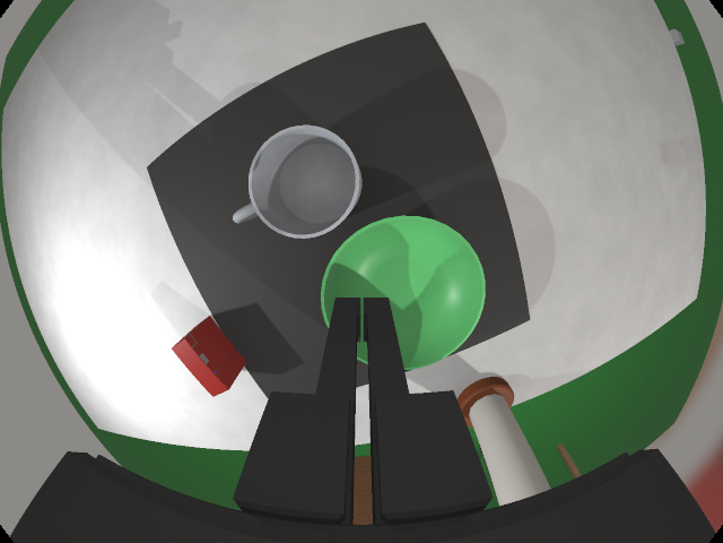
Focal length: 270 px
Using the gripper's own axes, the move from the fingertips to the mug is 6.2 cm left, 6.4 cm up and 16.3 cm forward.
In this image, the box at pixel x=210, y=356 sits on the gripper's left.
The horizontal offset in the image from the tool tip to the bowl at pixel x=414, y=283 is 5.8 cm right.
